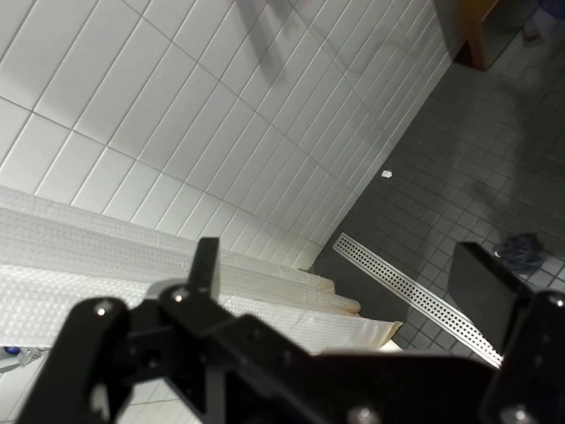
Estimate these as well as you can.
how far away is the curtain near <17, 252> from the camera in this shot Close to 451 mm.
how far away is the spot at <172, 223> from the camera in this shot Close to 1052 mm.
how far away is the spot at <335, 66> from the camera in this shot Close to 1164 mm.
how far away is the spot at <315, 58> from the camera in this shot Close to 1089 mm.
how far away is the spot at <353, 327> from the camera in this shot Close to 1211 mm.
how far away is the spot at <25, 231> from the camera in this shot Close to 495 mm.
